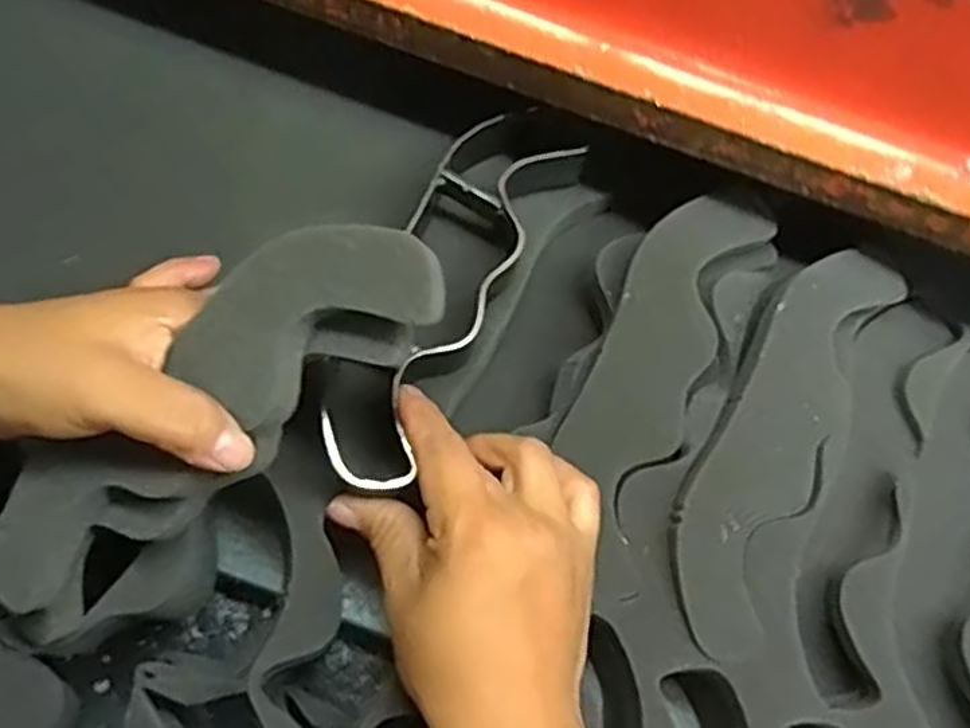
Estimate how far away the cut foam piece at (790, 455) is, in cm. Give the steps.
Endpoints: (858, 252), (696, 640)
Actual size ~ 18.6 cm
Apparent size = sqrt((858 - 696)**2 + (640 - 252)**2) = 420 px
Focal length ~ 840 px
Distance from the camera = focal length * actual size / apparent size = 840 * 18.6 / 420 = 37.2 cm
